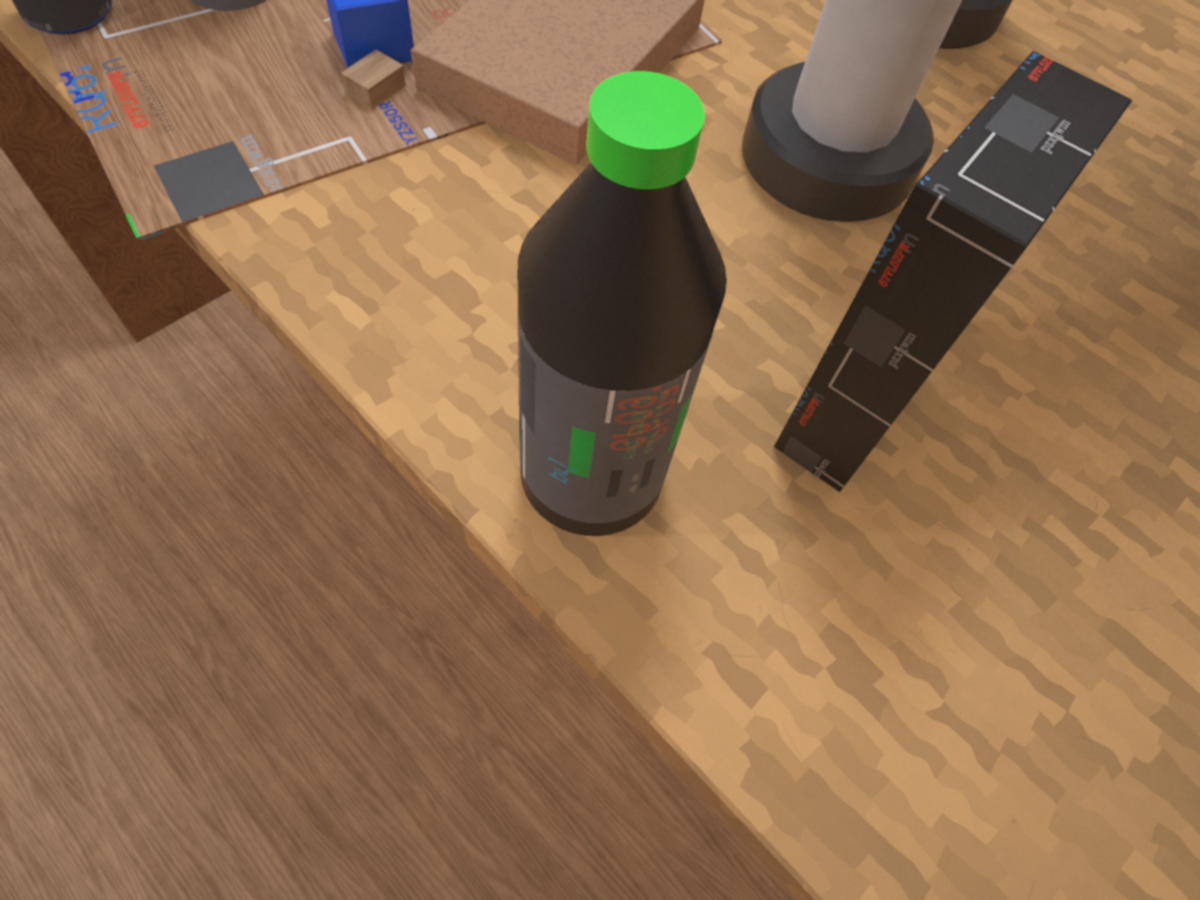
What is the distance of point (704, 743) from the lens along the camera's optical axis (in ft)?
1.07

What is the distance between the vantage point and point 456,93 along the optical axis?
48.5 centimetres

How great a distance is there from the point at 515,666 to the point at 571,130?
0.77 m

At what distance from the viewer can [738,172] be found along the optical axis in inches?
19.36

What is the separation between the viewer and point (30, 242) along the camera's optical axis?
4.418 ft

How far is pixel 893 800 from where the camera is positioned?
323mm

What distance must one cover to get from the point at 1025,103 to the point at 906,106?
0.594 ft

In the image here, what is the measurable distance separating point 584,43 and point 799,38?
168 millimetres

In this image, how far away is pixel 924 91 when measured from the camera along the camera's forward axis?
0.55 metres

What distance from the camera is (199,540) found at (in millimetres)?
1120

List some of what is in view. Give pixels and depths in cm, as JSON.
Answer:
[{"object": "block", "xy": [373, 79], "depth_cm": 48.2}]

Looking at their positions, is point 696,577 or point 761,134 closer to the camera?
point 696,577

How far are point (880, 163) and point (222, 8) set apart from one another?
424 millimetres

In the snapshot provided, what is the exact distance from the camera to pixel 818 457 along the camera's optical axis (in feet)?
1.25

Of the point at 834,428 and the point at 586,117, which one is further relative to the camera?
the point at 586,117

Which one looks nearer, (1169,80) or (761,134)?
(761,134)

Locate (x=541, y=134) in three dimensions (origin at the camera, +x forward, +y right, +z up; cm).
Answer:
(47.5, -3.4, 18.5)

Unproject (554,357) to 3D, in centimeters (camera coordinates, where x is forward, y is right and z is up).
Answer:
(26.0, -1.5, 3.0)
